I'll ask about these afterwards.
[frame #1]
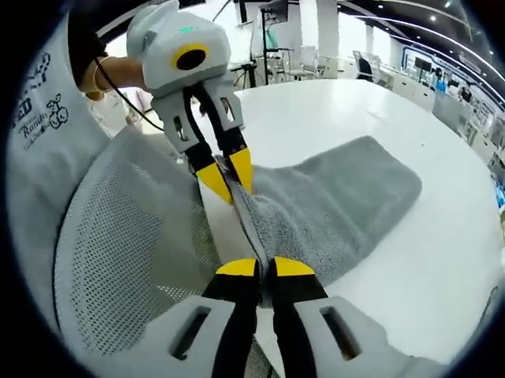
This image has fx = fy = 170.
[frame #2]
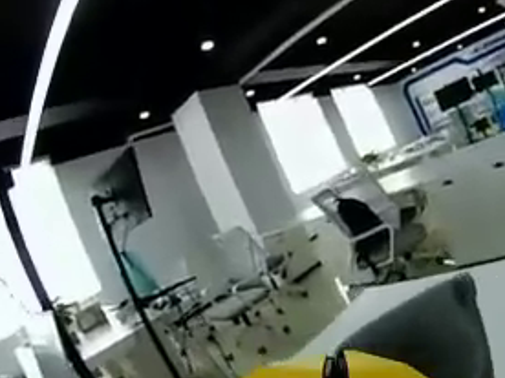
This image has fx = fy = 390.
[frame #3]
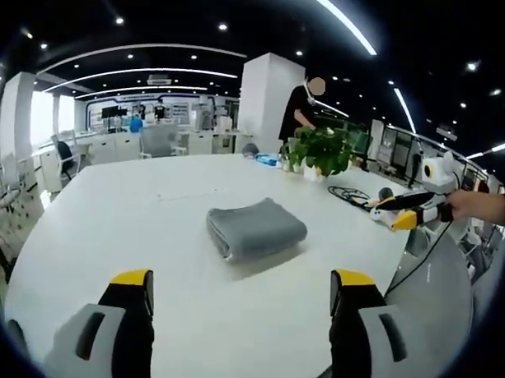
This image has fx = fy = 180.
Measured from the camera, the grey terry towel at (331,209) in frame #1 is 21 centimeters away.
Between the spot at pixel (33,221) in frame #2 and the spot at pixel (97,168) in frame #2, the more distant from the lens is the spot at pixel (97,168) in frame #2.
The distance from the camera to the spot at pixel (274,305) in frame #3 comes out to 23 centimeters.
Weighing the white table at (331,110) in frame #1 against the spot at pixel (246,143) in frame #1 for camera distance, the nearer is the spot at pixel (246,143) in frame #1.
